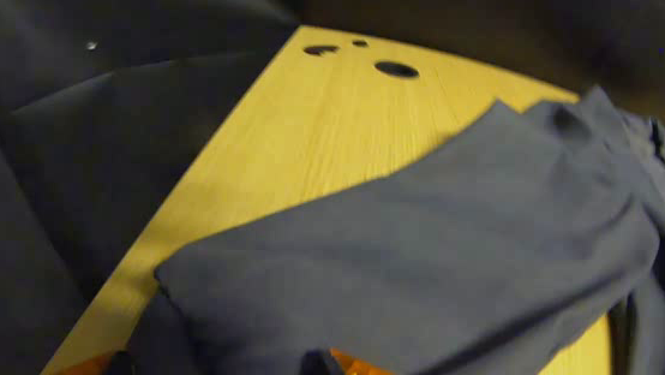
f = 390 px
Tell me which of the point at (130, 224) and the point at (217, 359) is more distant from the lens.
The point at (130, 224).
Tell me which of the point at (507, 302) and the point at (309, 327) is more distant from the lens.
The point at (507, 302).
Tell me which of the point at (324, 269) and the point at (93, 115) is more distant from the lens.
The point at (93, 115).
Could you estimate how far the point at (376, 279) is from the camera? In centimeters, please.
17.2 centimeters.
What's the as-the-crow-flies distance from the point at (507, 302) to the point at (376, 279)? In centimeters, please.
7.3 centimeters.
